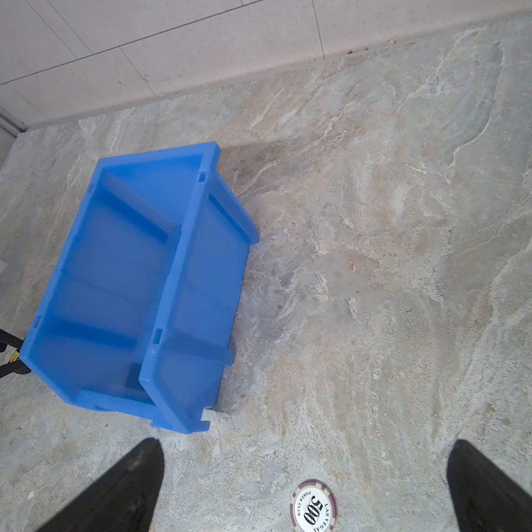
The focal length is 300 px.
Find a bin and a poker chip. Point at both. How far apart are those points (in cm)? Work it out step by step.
Bin: pixel (174, 286), depth ≈ 23.9 cm
Poker chip: pixel (313, 506), depth ≈ 25.3 cm
Offset in the image plane ≈ 20.7 cm
Depth offset = 25.3 − 23.9 = 1.4 cm
Total distance = √(offset in the image plane² + depth offset²) = √(20.7² + 1.4²) = 20.7 cm
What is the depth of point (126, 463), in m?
0.08
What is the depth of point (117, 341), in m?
0.34
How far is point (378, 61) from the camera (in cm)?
41.2
